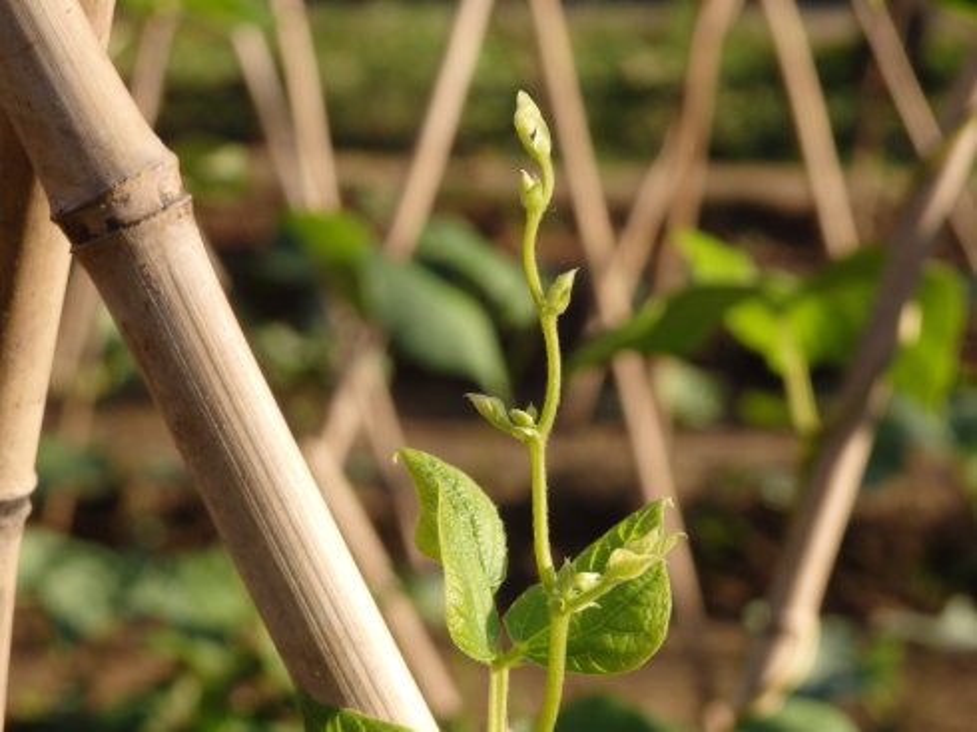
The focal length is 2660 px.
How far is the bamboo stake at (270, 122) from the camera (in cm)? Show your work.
Endpoints: (243, 23), (304, 205)
Actual size ≈ 14.7 cm
Size in the image = √((304 - 243)² + (205 - 23)²) = 192 px
Distance = focal length · actual size / size in the image = 2660 · 14.7 / 192 = 203.7 cm
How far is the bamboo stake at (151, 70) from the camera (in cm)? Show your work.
Endpoints: (168, 0), (144, 116)
Actual size ≈ 10.1 cm
Size in the image = √((168 - 144)² + (116 - 0)²) = 118 px
Distance = focal length · actual size / size in the image = 2660 · 10.1 / 118 = 227.7 cm
